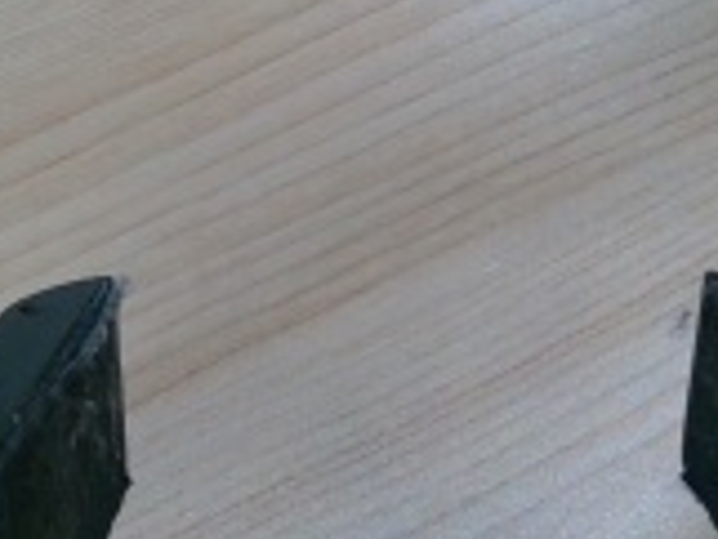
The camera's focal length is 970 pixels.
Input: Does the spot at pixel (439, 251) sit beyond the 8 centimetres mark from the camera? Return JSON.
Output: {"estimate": true}
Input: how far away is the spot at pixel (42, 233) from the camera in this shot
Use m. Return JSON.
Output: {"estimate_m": 0.195}
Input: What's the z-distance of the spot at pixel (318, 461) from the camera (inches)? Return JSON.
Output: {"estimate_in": 6.3}
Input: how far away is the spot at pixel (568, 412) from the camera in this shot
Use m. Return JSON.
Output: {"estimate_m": 0.161}
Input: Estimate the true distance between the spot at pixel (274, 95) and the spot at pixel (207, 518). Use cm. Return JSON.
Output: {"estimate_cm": 9.4}
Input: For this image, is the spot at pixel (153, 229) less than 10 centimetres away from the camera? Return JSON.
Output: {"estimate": false}
